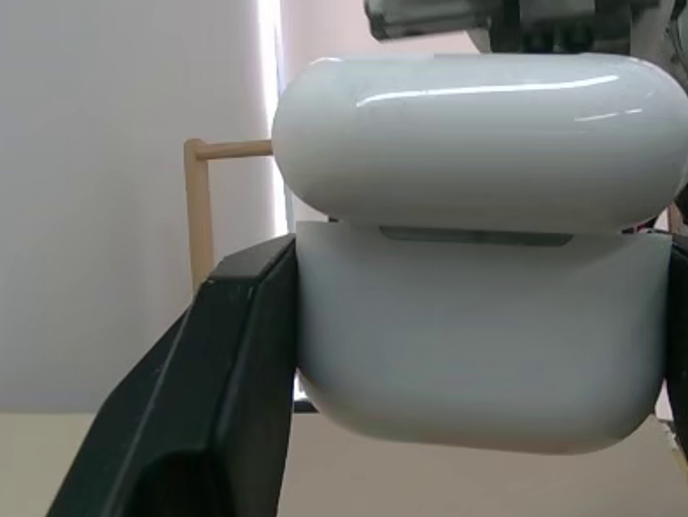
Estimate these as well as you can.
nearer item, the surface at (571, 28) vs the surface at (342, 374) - The surface at (342, 374)
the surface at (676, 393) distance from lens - 0.086 m
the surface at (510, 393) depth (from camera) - 0.088 m
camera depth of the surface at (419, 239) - 0.089 m
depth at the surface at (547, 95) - 0.074 m
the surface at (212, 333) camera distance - 0.074 m
